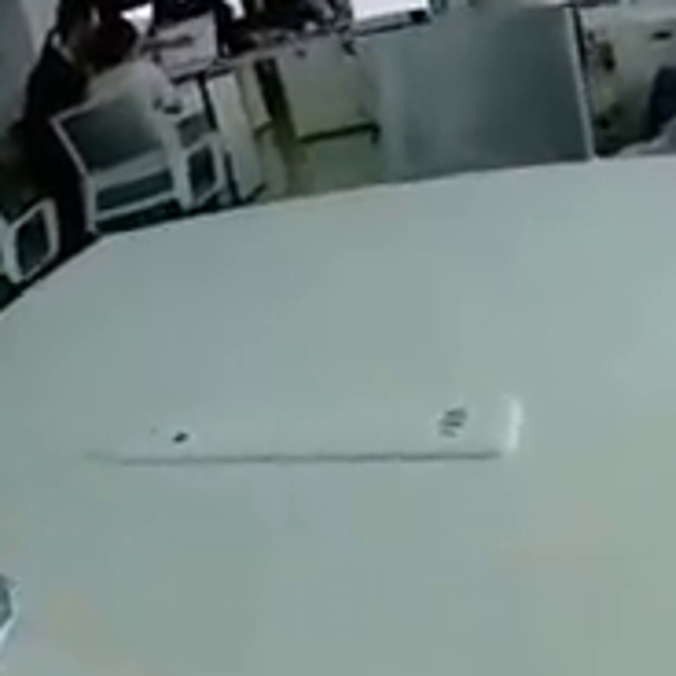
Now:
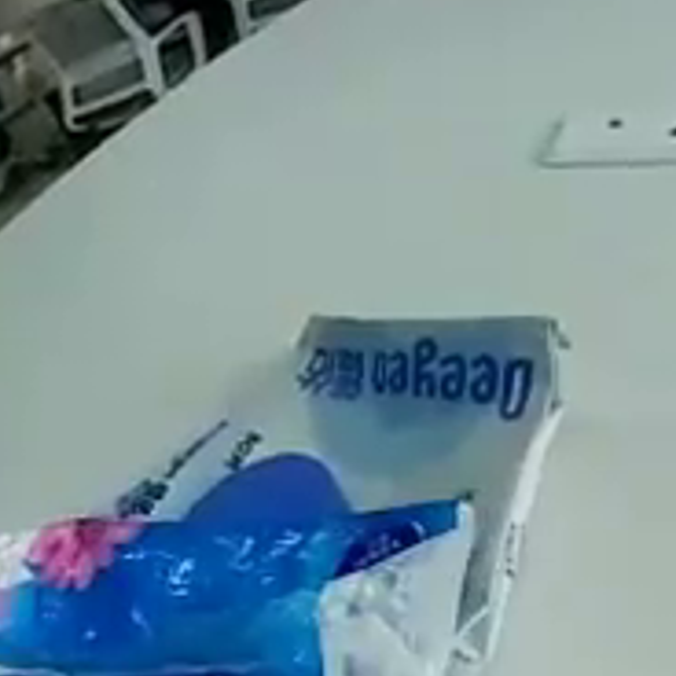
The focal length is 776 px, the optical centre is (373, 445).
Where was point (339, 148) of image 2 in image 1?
[23, 430]
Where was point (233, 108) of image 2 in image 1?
out of view
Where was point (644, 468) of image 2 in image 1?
[46, 645]
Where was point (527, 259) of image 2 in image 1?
[61, 529]
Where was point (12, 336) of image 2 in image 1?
out of view
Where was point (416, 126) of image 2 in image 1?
[67, 418]
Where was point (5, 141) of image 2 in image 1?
out of view
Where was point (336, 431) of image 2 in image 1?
out of view
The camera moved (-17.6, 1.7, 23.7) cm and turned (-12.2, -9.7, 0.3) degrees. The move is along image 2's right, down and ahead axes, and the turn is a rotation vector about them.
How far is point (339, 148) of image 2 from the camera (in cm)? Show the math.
Match in image 1: (23, 430)
Lens distortion: too large to triangulate
Depth by eye ≈ 40.6 cm
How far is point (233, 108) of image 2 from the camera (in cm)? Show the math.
Match in image 1: out of view, so can't triangulate
Depth by eye ≈ 55.6 cm
